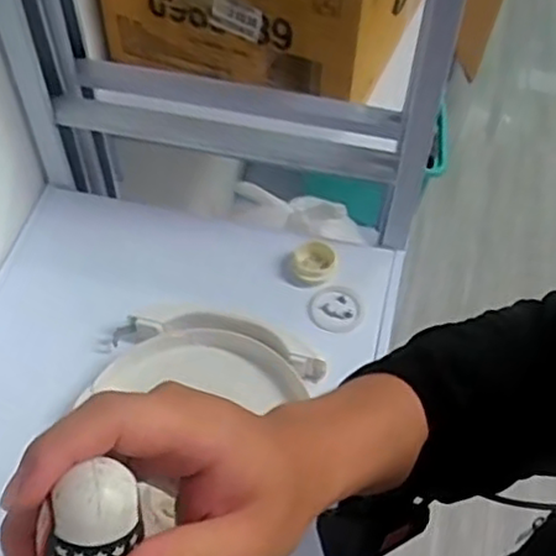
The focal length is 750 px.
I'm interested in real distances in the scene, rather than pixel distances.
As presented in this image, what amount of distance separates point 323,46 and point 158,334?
37.4cm

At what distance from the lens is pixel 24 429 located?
663mm

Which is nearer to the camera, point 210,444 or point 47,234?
point 210,444

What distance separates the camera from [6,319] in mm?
697

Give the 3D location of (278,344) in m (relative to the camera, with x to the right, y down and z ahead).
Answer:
(0.000, 0.063, 0.704)

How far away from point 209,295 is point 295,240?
0.11m

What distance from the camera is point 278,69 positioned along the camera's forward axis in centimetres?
89.3

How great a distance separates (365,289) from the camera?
2.516 ft

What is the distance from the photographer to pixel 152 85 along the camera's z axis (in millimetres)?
840

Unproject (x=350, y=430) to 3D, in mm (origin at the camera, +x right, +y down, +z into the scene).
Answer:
(34, 71, 345)

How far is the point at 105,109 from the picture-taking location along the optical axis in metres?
0.82

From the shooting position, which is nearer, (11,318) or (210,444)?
(210,444)

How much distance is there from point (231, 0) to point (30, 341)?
1.402 feet

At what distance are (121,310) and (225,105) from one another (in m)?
0.25

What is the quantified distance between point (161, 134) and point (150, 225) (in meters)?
0.10

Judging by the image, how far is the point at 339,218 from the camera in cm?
162.1

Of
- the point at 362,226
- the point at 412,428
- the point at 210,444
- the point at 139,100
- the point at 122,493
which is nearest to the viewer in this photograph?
the point at 122,493

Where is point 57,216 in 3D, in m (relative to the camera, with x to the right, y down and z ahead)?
(-0.224, -0.061, 0.761)

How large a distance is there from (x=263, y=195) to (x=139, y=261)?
3.015 feet

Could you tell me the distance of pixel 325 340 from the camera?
0.73m

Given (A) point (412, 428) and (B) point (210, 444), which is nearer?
(B) point (210, 444)

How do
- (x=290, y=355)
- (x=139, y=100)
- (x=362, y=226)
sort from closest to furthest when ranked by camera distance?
(x=290, y=355) → (x=139, y=100) → (x=362, y=226)

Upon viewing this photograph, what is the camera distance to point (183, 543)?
257 mm
